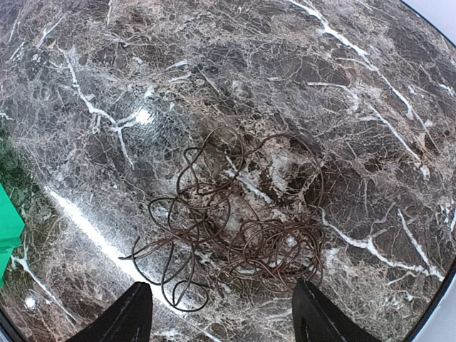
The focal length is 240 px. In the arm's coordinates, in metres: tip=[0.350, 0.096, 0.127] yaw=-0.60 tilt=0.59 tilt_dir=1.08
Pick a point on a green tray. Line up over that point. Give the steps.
Green tray: at (11, 224)
Going straight down, the gripper lands at: (231, 249)
Gap right in the image ≈ -0.257 m
Gap up in the image ≈ 0.007 m
Image right, in the arm's axes = (cos(yaw), sin(yaw)) = (cos(-0.60), sin(-0.60)) = (0.825, -0.565)
Image up, in the arm's axes = (-sin(yaw), cos(yaw)) = (0.565, 0.825)
Move = gap right × image right + gap up × image up = -0.257 × (0.825, -0.565) + 0.007 × (0.565, 0.825) = (-0.208, 0.151) m
Target = tip + move = (0.350, 0.096) + (-0.208, 0.151) = (0.142, 0.247) m
Distance to move = √((-0.208)² + 0.151²) = 0.257 m
Already lined up (within 0.02 m)? 0.257 ≥ 0.02, so no
